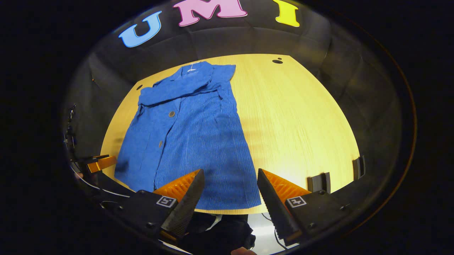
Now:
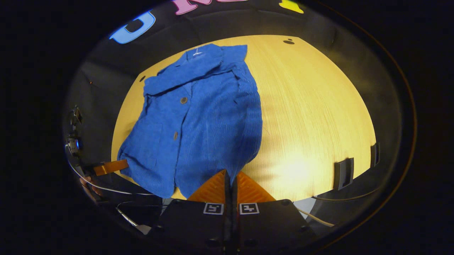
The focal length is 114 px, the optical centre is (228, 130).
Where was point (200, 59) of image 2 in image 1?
[192, 76]
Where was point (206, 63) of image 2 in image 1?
[196, 81]
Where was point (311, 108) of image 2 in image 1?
[285, 126]
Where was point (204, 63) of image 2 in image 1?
[194, 81]
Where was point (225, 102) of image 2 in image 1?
[205, 119]
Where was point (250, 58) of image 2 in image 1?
[237, 78]
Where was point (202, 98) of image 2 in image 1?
[187, 114]
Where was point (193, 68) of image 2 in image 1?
[184, 84]
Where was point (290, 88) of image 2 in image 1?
[267, 108]
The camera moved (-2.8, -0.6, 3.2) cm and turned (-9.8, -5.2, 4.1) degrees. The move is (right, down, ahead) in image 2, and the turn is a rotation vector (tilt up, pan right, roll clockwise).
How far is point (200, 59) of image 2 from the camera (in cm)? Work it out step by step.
Same point in image 1: (192, 76)
Lens distortion: too large to triangulate
Depth by eye ~ 35.3 cm
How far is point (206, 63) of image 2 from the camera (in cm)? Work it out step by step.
Same point in image 1: (196, 81)
Lens distortion: too large to triangulate
Depth by eye ~ 31.8 cm
